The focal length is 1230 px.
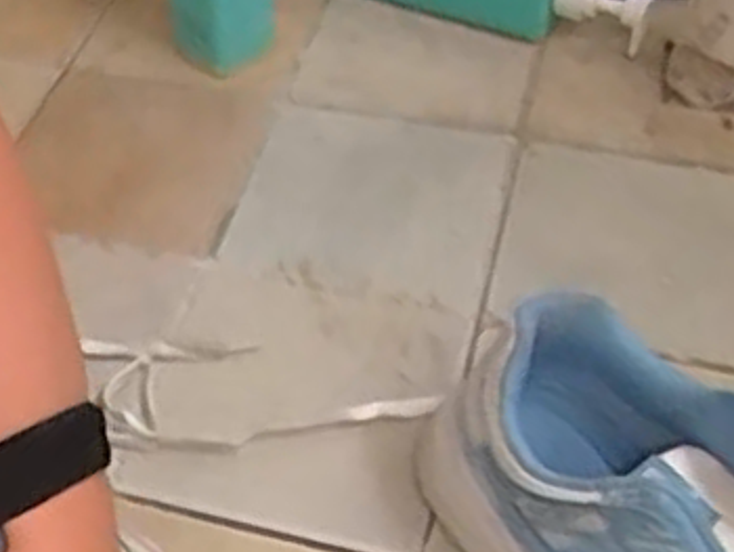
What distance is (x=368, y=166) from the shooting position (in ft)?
2.443

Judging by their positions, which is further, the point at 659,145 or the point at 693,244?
the point at 659,145

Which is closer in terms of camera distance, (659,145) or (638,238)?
(638,238)

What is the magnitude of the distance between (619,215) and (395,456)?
215 mm

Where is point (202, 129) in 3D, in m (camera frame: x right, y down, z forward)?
(-0.104, -0.093, 0.766)

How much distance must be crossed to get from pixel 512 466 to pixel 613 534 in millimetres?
47

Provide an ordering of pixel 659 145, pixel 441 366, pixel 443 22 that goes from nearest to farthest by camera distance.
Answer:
pixel 441 366, pixel 659 145, pixel 443 22

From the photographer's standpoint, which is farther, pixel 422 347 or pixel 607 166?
pixel 607 166

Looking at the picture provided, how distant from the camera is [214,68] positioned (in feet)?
2.618

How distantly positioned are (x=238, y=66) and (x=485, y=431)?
36.3 centimetres

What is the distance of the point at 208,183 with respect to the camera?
28.77 inches

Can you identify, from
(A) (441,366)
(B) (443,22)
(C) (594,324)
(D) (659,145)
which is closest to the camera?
(C) (594,324)

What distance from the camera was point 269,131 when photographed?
76.8cm

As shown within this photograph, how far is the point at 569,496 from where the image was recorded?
1.575 feet

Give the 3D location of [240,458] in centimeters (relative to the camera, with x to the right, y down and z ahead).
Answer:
(-6.1, 8.7, 58.7)

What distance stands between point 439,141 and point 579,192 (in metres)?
0.090

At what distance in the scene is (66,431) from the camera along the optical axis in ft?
1.204

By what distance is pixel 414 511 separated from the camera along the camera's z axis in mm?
581

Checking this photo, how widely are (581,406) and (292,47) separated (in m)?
0.375

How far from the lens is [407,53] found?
833mm

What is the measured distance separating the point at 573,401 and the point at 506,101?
28.1 centimetres

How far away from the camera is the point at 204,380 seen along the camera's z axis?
0.622 m

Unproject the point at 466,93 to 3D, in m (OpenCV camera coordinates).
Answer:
(0.063, -0.117, 0.798)
